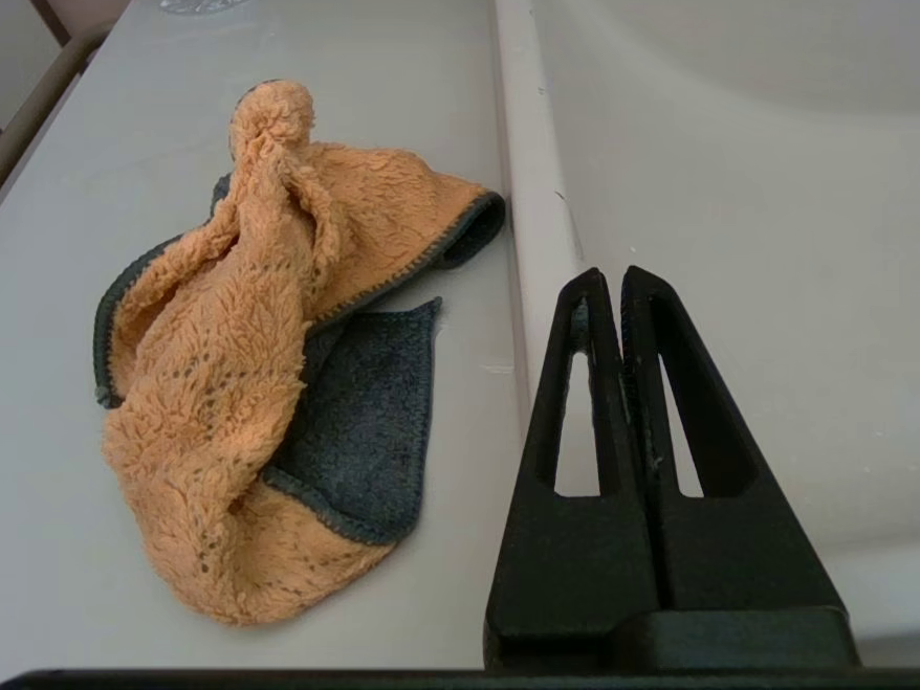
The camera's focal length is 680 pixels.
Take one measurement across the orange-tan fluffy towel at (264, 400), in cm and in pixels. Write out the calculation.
True span ≈ 15.3 cm
Edges: (164, 579), (404, 150)
Span in the image = √((404 − 164)² + (579 − 150)²) = 492 px
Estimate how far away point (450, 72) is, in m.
0.35
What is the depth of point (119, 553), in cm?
19.4
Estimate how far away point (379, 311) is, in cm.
24.7
